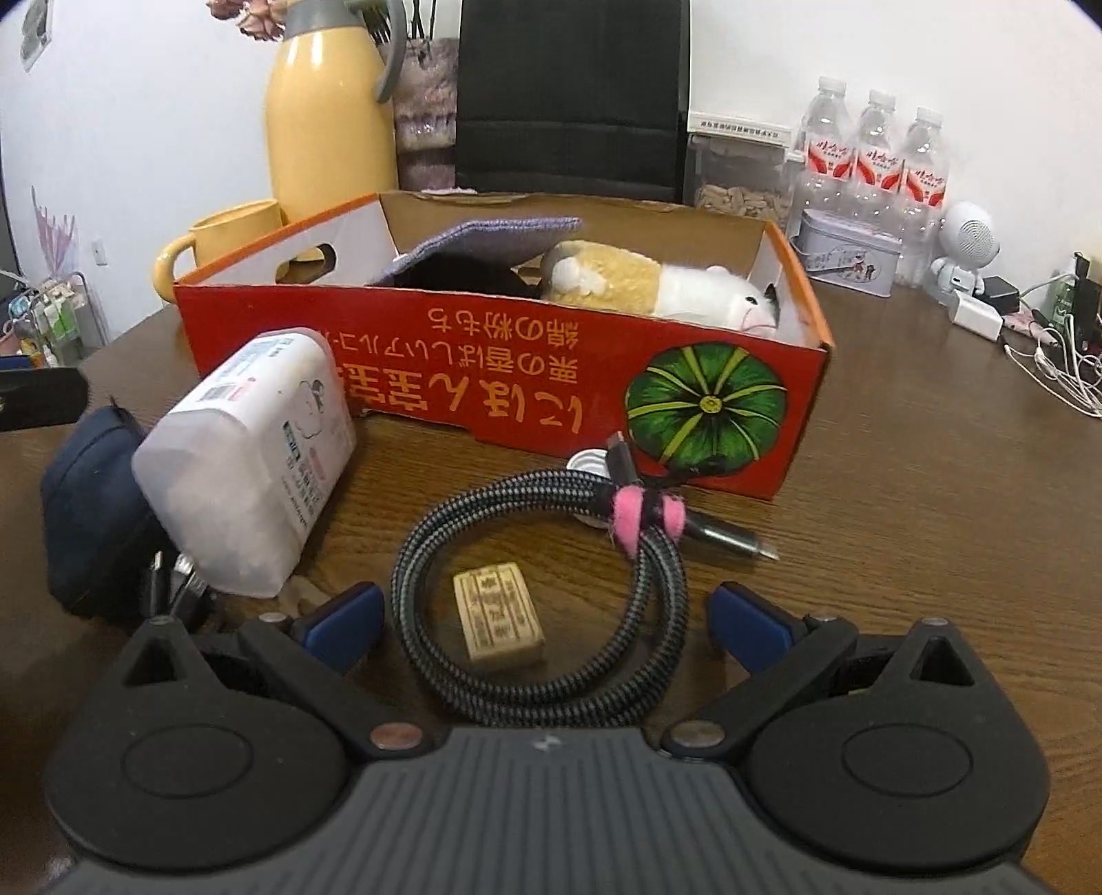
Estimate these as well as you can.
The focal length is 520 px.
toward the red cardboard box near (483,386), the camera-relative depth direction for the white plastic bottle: farther
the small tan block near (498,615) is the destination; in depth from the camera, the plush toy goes closer
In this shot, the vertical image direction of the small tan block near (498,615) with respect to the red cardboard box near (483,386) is down.
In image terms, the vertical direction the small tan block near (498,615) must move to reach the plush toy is up.
